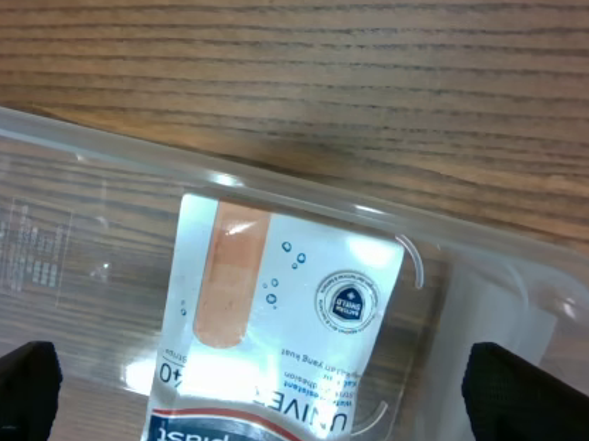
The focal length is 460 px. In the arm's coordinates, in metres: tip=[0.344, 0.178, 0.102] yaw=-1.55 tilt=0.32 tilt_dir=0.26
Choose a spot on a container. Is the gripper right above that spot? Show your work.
Container: at (14, 235)
Going straight down, the gripper lands at: (276, 250)
Offset right in the image ≈ -0.124 m
Offset up in the image ≈ 0.004 m
Image right, in the arm's axes = (cos(yaw), sin(yaw)) = (cos(-1.55), sin(-1.55)) = (0.021, -1.000)
Image up, in the arm's axes = (-sin(yaw), cos(yaw)) = (1.000, 0.021)
Move = offset right × image right + offset up × image up = -0.124 × (0.021, -1.000) + 0.004 × (1.000, 0.021) = (0.001, 0.124) m
New position = tip + move = (0.344, 0.178) + (0.001, 0.124) = (0.345, 0.302) m
Length of the move = √(0.001² + 0.124²) = 0.124 m
Lined up (within 0.02 m)? 0.124 ≥ 0.02, so no
